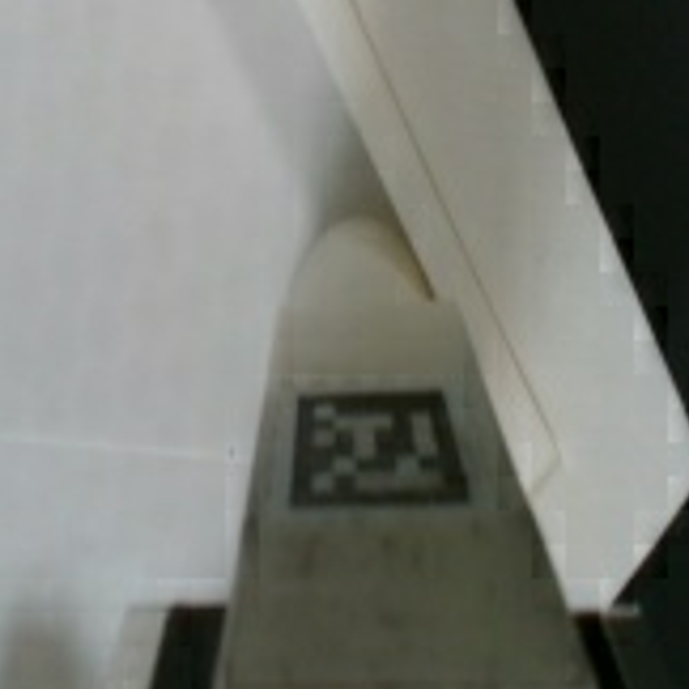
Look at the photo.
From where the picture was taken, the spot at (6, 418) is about 146 millimeters away.
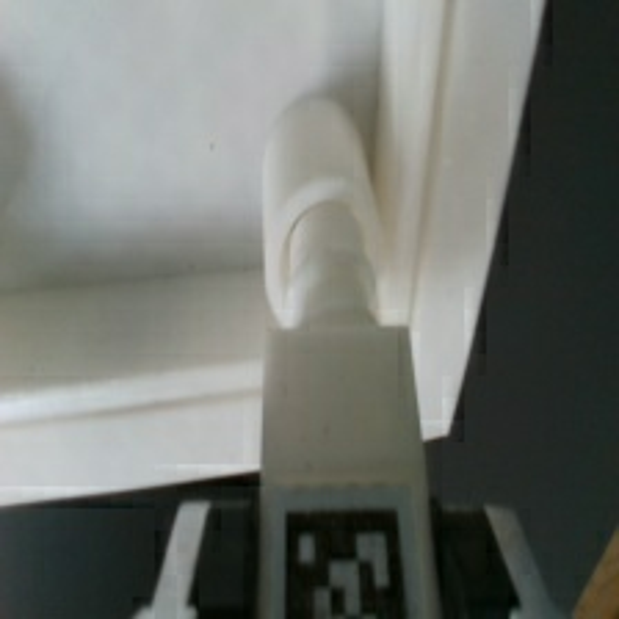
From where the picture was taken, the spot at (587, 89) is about 141 millimeters away.
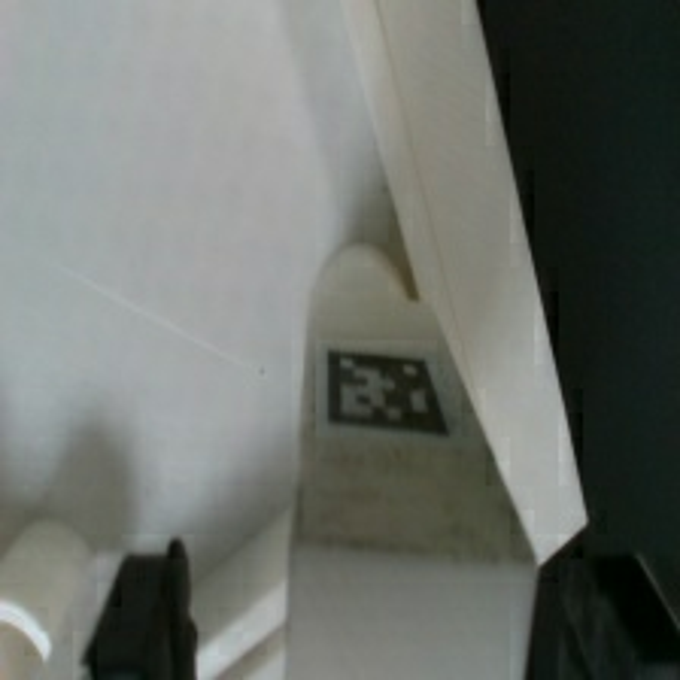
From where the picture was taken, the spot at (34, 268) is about 141 millimeters away.
